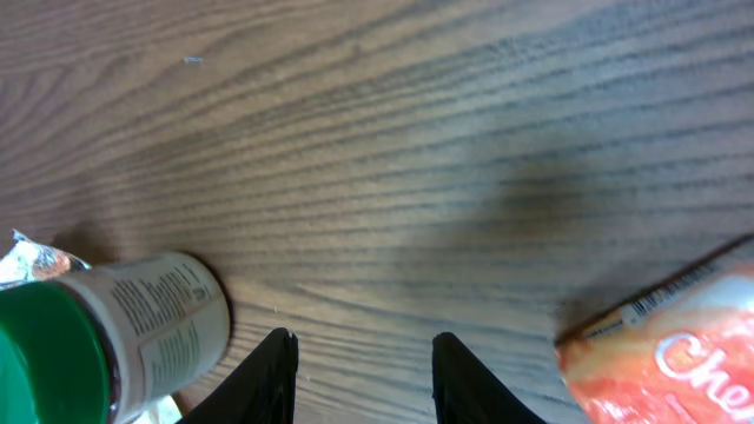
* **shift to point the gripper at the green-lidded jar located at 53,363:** 0.103 metres left, then 0.024 metres down
